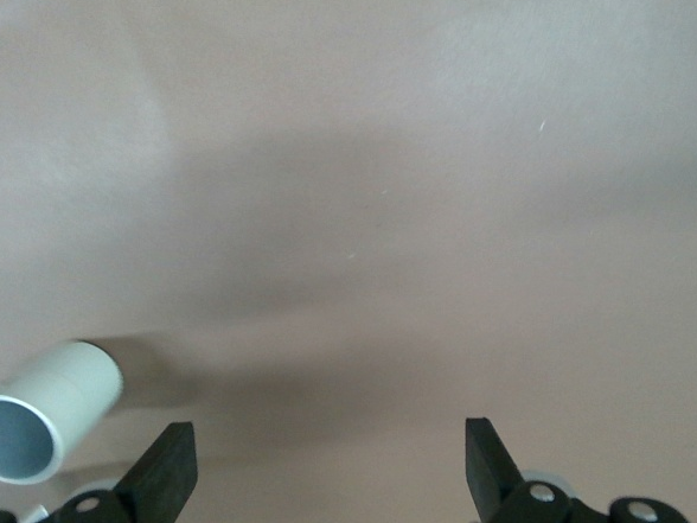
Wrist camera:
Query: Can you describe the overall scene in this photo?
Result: A smooth, slightly shiny beige-grey surface fills most of the view, with soft shadows and a few tiny pale specks. A pale, cup-like cylinder lies on its side at the left, and dark gripper parts reach in from the bottom.
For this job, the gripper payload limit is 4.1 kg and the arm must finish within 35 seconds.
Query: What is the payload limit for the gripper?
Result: 4.1 kg
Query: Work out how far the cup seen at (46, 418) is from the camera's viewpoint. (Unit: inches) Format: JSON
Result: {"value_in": 13.6}
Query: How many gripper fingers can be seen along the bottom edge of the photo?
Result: Two gripper fingers can be seen.
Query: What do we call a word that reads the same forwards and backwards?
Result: It is called a palindrome.
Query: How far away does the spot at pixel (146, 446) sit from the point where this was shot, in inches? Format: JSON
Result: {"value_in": 18.8}
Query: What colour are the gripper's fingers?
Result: The gripper's fingers are black.
